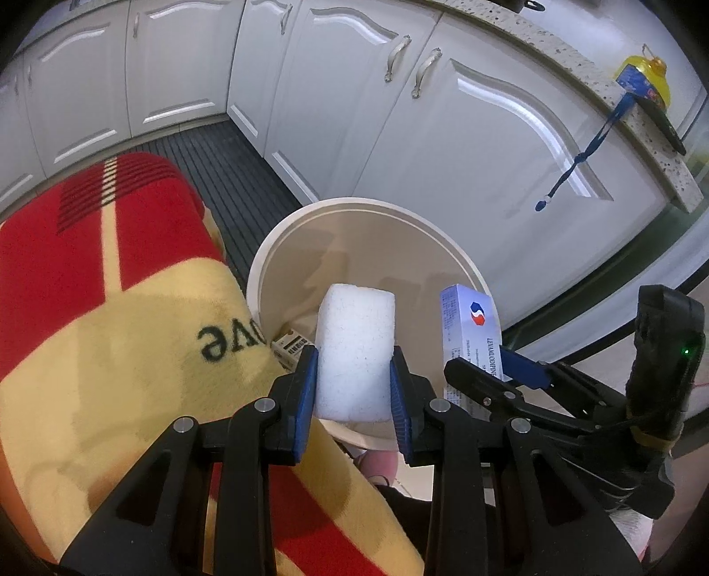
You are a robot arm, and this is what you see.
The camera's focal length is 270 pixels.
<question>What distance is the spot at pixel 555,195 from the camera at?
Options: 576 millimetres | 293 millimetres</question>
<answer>293 millimetres</answer>
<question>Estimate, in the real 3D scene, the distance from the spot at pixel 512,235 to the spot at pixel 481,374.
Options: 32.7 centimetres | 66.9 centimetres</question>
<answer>32.7 centimetres</answer>
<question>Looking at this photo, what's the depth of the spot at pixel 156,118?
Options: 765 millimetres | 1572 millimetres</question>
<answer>765 millimetres</answer>
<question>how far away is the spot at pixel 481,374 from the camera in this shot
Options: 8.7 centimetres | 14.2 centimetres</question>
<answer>14.2 centimetres</answer>
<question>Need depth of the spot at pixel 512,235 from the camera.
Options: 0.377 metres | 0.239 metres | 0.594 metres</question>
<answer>0.377 metres</answer>
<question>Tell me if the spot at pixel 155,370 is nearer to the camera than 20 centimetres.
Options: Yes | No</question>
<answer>Yes</answer>
